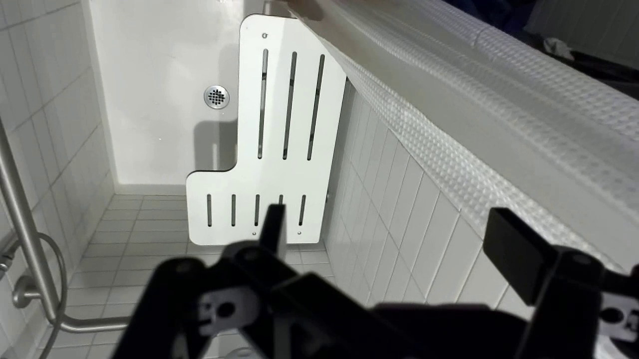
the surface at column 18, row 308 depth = 95 cm
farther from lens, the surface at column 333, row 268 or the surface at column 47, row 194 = the surface at column 333, row 268
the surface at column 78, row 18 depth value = 131 cm
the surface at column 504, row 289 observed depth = 57 cm
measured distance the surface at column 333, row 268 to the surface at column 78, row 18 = 135 cm
